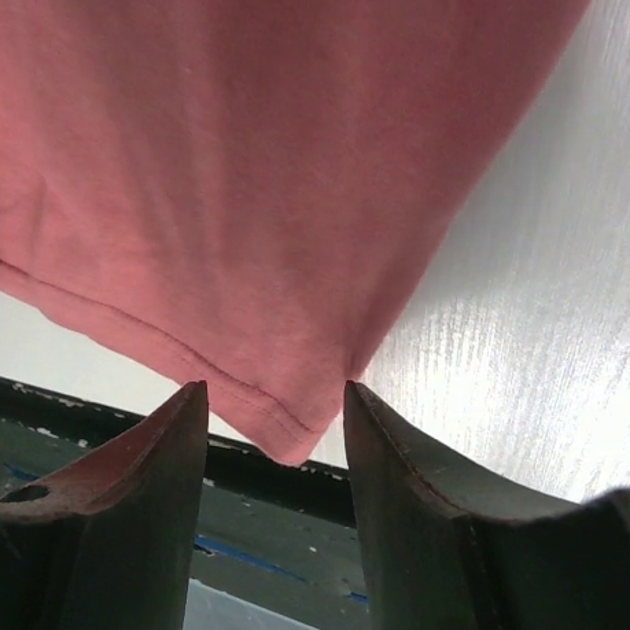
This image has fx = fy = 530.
1. Is the robot's tool lined up with the large salmon-red cotton t-shirt @ (220, 185), allowing 20 millimetres of error?
no
